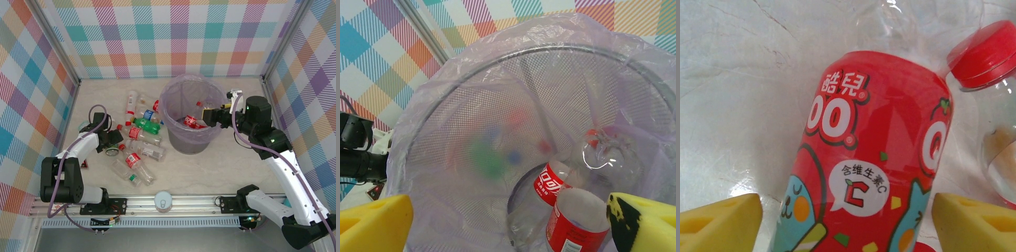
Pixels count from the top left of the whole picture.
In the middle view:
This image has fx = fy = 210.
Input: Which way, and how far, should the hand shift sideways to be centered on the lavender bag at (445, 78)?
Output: Left by 3.1 in.
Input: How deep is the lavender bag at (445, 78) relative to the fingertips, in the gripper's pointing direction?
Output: 7.5 in.
